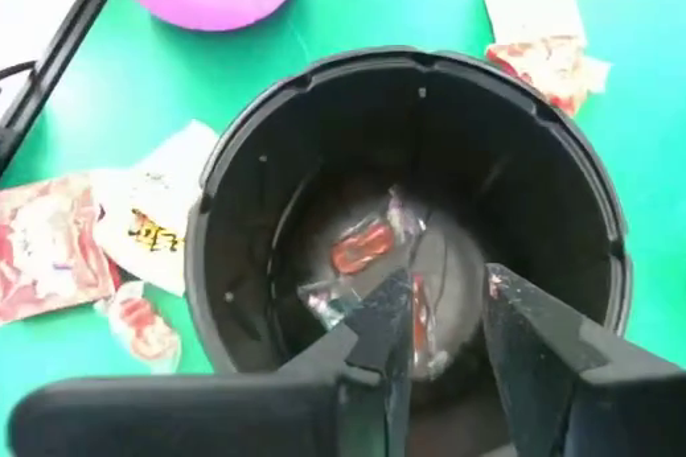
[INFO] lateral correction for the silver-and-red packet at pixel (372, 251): left
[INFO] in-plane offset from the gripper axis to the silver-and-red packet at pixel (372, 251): 3.3 cm left / 6.9 cm down
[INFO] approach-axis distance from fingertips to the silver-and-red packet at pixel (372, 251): 17.0 cm
